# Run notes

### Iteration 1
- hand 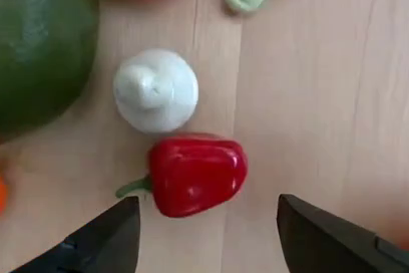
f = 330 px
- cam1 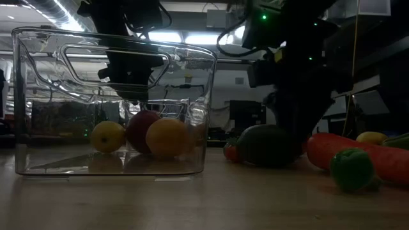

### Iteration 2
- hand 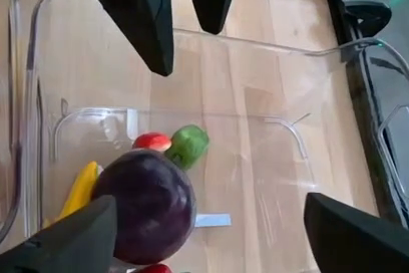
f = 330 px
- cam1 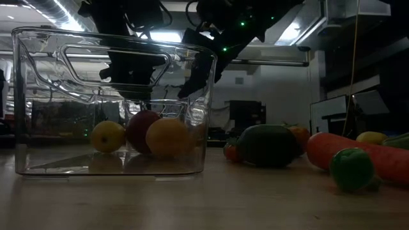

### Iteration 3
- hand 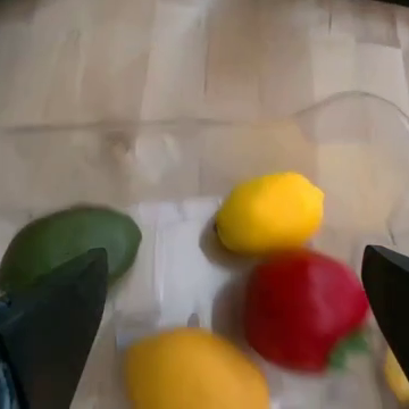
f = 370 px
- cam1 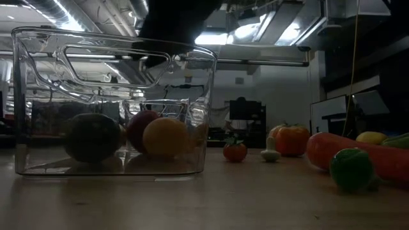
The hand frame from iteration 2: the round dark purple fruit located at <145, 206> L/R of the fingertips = Left.
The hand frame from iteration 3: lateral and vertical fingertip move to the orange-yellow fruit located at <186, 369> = Left by 0.015 meters, down by 0.078 meters.
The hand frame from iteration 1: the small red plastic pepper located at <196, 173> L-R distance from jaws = Left by 0.003 meters.
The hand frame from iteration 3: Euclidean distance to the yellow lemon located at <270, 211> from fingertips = 0.108 meters.
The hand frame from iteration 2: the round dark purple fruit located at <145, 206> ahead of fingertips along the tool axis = 0.074 meters.
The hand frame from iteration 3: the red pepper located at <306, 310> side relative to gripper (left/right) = Right.
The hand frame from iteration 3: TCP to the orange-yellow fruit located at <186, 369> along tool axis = 0.041 meters.
